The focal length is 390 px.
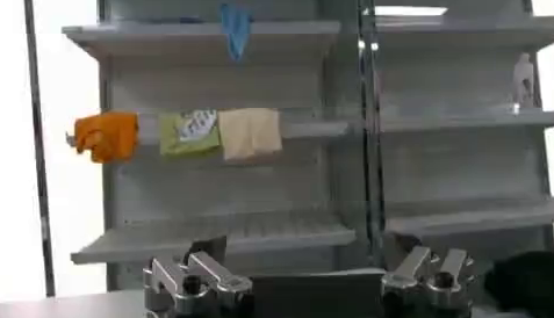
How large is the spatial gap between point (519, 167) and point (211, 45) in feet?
4.682

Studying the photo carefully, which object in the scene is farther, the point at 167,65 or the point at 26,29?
the point at 167,65

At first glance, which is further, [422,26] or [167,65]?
[167,65]

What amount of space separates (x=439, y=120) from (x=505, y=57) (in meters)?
0.546

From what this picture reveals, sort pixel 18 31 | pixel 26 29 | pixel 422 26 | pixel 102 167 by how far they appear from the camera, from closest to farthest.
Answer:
1. pixel 26 29
2. pixel 422 26
3. pixel 102 167
4. pixel 18 31

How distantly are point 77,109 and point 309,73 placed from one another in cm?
105.9

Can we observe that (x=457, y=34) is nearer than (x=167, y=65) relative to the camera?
Yes

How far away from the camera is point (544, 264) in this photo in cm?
131.5

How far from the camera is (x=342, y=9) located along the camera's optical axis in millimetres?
1300

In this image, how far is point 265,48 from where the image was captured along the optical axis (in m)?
1.411

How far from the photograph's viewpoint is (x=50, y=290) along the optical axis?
111.4 cm

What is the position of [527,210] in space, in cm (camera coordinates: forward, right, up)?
(141.1, 95.8, -19.7)

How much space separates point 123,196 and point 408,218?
1.122 meters

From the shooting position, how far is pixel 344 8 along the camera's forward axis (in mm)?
1269

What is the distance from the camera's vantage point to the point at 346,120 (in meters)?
1.319

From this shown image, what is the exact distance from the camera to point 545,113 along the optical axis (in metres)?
1.348

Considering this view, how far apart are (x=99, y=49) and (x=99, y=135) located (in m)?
0.386

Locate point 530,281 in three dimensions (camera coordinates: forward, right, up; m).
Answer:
(1.291, 0.887, -0.429)

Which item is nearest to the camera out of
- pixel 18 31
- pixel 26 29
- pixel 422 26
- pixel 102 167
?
pixel 26 29

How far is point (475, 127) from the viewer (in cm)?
132.0

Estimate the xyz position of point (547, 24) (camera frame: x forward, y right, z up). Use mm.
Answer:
(1353, 993, 492)

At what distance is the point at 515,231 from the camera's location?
5.421 feet

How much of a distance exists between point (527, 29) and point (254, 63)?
1041 mm
